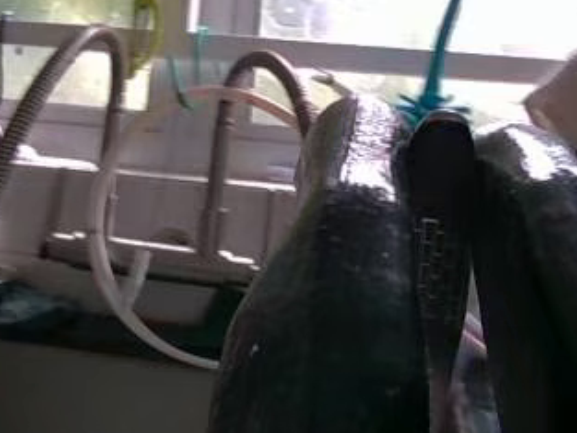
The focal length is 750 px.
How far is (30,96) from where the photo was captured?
0.467 metres

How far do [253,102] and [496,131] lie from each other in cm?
50.2

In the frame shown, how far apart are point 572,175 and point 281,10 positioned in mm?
676

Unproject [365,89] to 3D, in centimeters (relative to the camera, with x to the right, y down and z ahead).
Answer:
(7.0, -11.5, 65.6)

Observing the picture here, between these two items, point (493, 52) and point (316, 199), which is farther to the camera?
point (493, 52)

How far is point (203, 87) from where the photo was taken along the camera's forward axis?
60.1 cm

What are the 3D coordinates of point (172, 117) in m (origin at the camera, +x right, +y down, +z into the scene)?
(-0.098, -0.086, 0.628)

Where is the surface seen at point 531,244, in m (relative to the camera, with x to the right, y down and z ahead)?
(0.022, 0.002, 0.067)

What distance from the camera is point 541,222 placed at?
0.222ft

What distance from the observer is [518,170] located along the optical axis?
0.077 metres

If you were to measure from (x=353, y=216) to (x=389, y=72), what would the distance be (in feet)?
1.910

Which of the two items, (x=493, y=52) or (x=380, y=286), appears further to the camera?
(x=493, y=52)

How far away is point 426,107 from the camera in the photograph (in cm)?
48.1

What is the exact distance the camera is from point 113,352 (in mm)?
603

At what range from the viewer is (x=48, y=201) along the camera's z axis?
26.30 inches

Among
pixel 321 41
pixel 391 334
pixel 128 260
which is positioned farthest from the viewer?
pixel 321 41

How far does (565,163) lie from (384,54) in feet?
1.895

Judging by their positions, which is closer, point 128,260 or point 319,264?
point 319,264

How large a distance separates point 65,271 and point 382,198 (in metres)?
0.622

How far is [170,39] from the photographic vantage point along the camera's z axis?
2.102ft

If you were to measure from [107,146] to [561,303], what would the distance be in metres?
0.583

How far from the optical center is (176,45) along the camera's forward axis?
641 mm

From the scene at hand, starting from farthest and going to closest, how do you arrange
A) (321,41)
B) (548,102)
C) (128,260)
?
(321,41), (128,260), (548,102)
